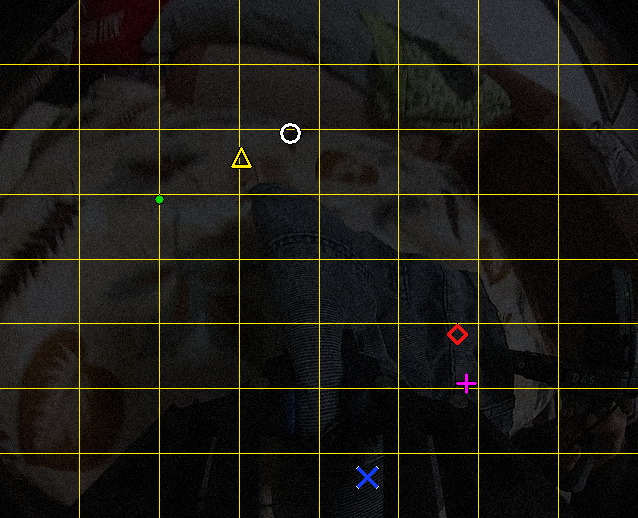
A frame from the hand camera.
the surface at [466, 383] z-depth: 145 mm
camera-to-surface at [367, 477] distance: 73 mm
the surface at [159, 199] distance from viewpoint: 222 mm
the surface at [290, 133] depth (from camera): 422 mm
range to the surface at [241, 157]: 321 mm
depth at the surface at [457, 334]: 164 mm
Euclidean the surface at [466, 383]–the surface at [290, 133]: 481 mm
